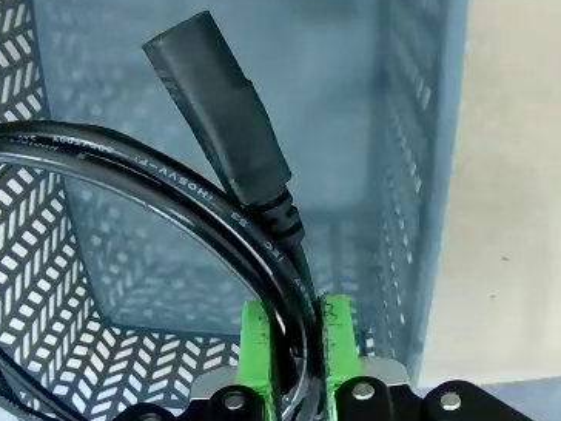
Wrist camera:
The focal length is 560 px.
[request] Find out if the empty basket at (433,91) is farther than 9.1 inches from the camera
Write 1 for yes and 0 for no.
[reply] 0
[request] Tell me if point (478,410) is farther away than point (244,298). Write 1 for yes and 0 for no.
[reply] 0
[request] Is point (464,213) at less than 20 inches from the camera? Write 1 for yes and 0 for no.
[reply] 1
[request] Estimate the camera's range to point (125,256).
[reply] 14.6 inches.
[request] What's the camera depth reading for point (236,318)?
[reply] 15.5 inches.
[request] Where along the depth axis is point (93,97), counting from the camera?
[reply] 12.3 inches.
